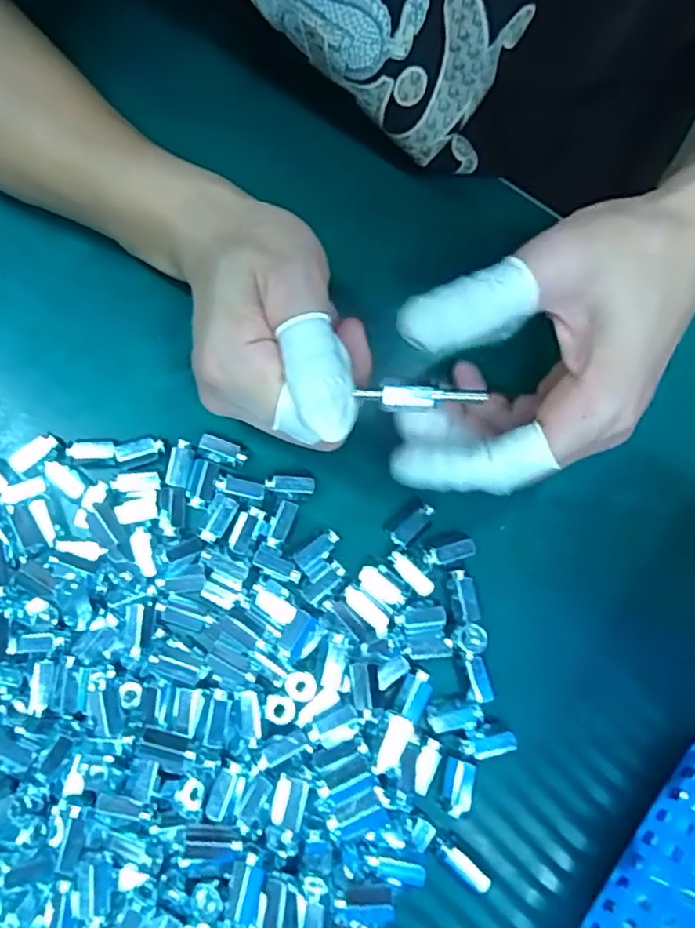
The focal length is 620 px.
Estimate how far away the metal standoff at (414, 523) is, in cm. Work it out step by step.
Edges: (431, 505), (393, 543)
Actual size ≈ 2.3 cm
Size in pixels = sqrt((431 - 393)^2 + (543 - 505)^2) = 54 px
Depth = focal length * actual size / size in pixels = 620 * 2.3 / 54 = 26.4 cm
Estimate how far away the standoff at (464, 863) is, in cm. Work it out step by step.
Edges: (437, 840), (488, 891)
Actual size ≈ 2.8 cm
Size in pixels = sqrt((488 - 437)^2 + (891 - 840)^2) = 72 px
Depth = focal length * actual size / size in pixels = 620 * 2.8 / 72 = 24.1 cm
